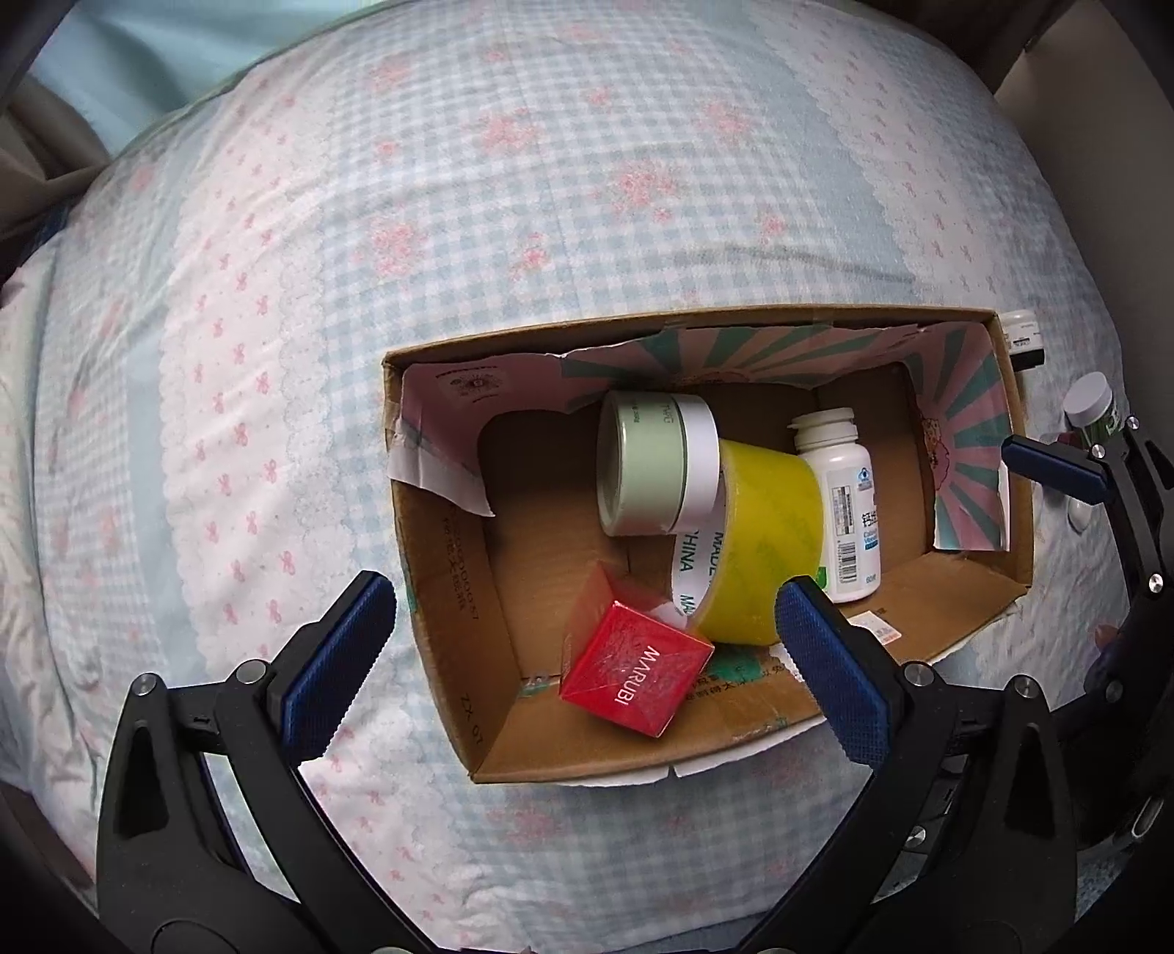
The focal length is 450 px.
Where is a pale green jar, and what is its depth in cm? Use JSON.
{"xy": [646, 462], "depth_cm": 18.4}
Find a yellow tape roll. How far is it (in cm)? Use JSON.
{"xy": [764, 544], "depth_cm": 16.4}
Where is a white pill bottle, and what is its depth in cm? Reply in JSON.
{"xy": [844, 505], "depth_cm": 20.8}
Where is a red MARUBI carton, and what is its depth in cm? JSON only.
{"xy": [634, 671], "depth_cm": 13.8}
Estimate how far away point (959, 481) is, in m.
0.22
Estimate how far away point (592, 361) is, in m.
0.18
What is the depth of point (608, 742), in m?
0.16
